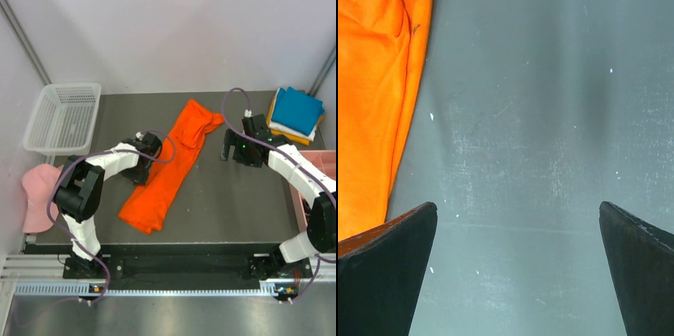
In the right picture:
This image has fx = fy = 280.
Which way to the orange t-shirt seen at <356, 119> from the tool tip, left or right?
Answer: That's left.
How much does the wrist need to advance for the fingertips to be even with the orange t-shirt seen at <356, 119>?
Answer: Approx. 132 mm.
